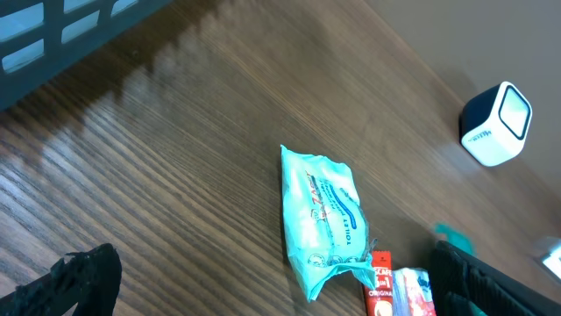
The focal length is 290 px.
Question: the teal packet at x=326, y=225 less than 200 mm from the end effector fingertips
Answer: yes

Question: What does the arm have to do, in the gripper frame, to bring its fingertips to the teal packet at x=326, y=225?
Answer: right by 33 mm, down by 63 mm, forward by 95 mm

